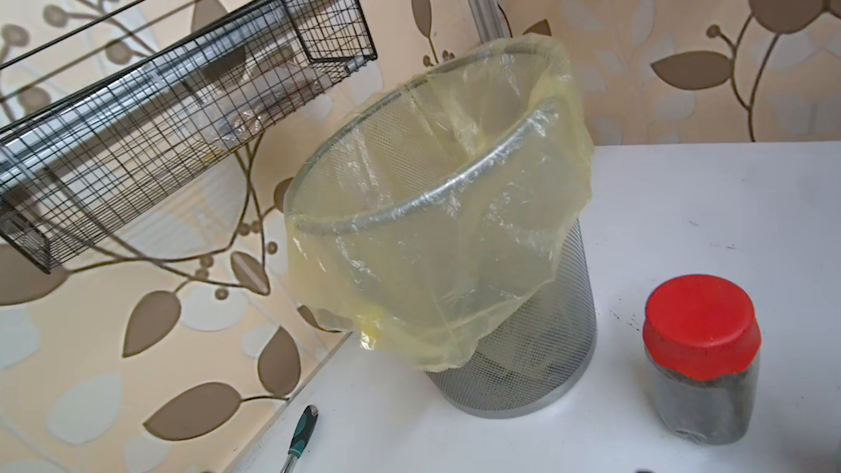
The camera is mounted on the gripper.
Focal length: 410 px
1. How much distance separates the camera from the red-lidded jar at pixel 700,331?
About 27.1 cm
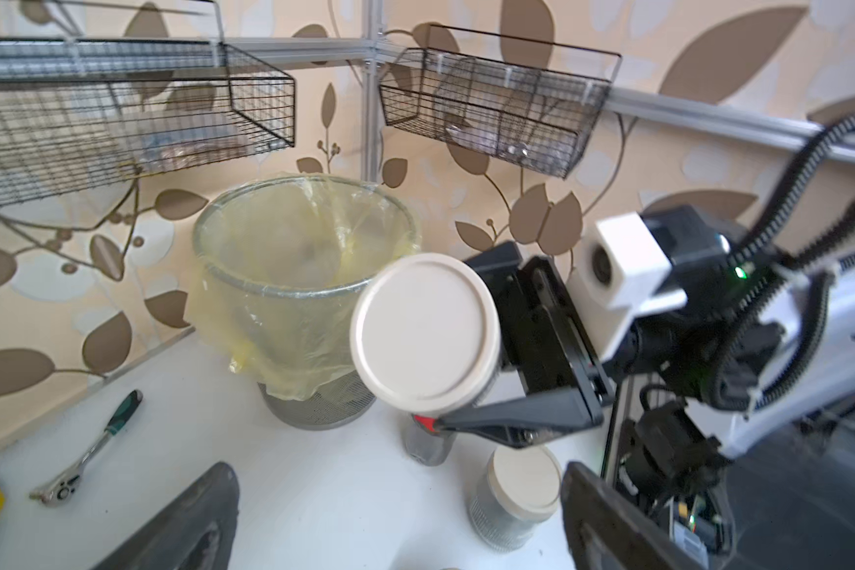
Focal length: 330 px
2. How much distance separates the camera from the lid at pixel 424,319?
About 17.4 cm
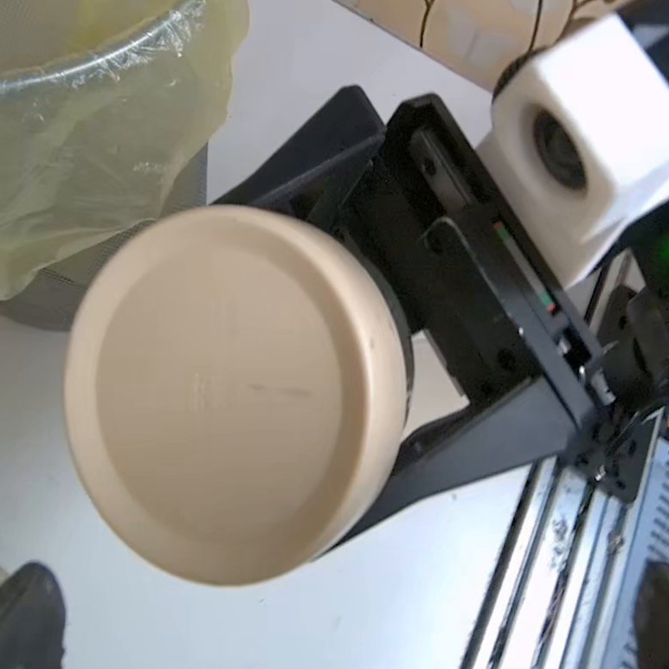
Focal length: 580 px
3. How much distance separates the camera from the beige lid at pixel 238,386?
About 12.8 cm
